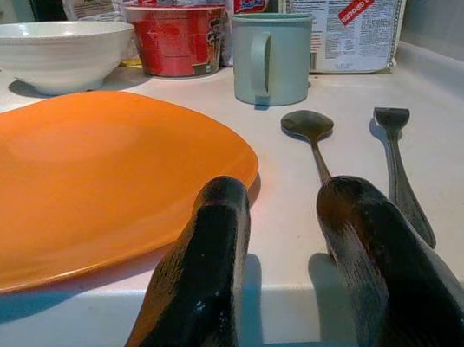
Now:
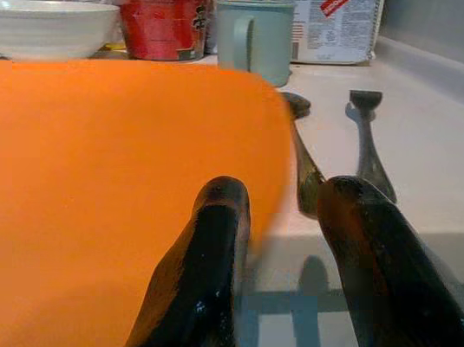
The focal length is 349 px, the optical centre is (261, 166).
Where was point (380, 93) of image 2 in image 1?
[406, 111]
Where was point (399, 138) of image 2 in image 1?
[430, 160]
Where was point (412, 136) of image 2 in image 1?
[444, 157]
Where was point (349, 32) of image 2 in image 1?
[368, 40]
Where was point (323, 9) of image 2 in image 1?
[341, 17]
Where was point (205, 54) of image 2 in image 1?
[220, 66]
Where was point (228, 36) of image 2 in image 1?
[244, 53]
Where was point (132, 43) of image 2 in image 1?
[147, 60]
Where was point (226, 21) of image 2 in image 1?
[242, 38]
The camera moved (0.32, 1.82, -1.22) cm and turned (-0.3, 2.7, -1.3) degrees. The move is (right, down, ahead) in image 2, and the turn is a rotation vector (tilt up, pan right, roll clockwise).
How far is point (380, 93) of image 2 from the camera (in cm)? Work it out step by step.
Same point in image 1: (406, 111)
Lens distortion: small
Without the rotation = (406, 111) rotated by (0.3, -2.7, 1.3) degrees = (388, 113)
Parallax in y = 113 - 93 = 20 px
Pixels from centre = 113 - 166 = -53 px
Depth = (focal length × move down - pixels from centre × move ahead) / parallax = (349 × 1.82 - (-53) × (-1.22)) / 20 = (635.18 - 64.66) / 20 = 570.52 / 20 = 28.5 cm
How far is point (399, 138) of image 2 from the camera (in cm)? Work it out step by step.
Same point in image 1: (430, 160)
Lens distortion: small
Without the rotation = (430, 160) rotated by (0.3, -2.7, 1.3) degrees = (410, 162)
Parallax in y = 162 - 138 = 24 px
Pixels from centre = 162 - 166 = -4 px
Depth = (focal length × move down - pixels from centre × move ahead) / parallax = (349 × 1.82 - (-4) × (-1.22)) / 24 = (635.18 - 4.88) / 24 = 630.3 / 24 = 26.3 cm
